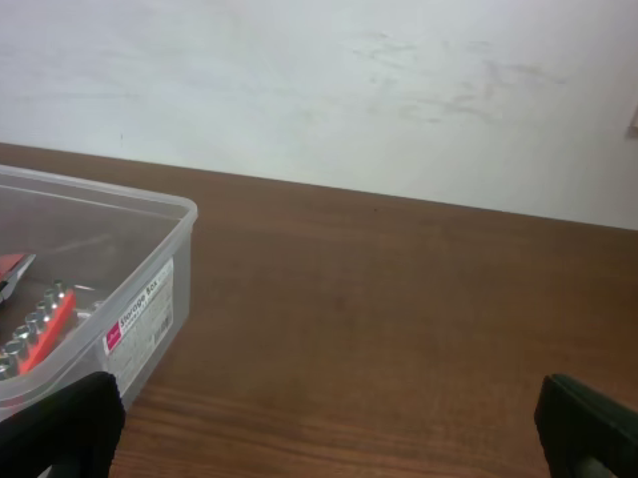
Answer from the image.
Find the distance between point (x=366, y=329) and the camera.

Maybe 37.2 cm.

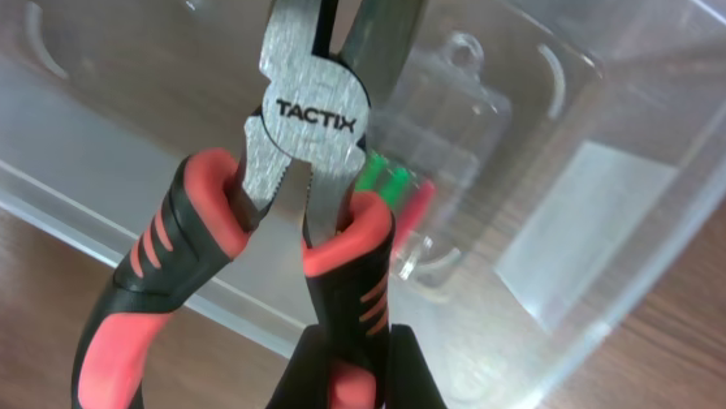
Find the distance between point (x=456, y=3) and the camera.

Maybe 21.8 cm.

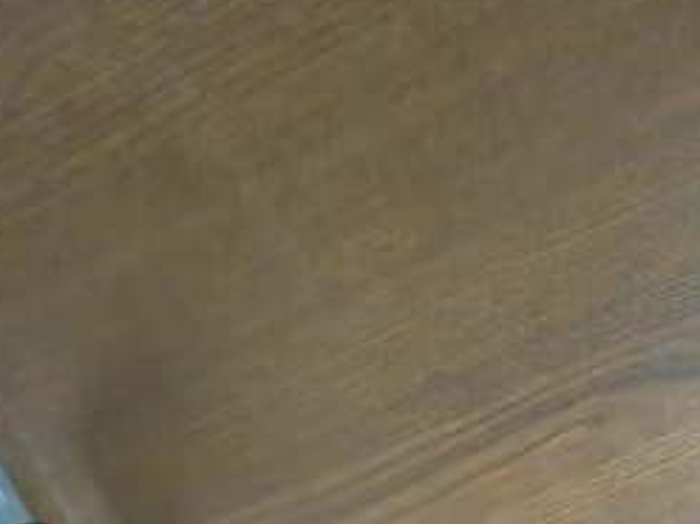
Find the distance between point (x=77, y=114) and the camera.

Maybe 36.5 cm.

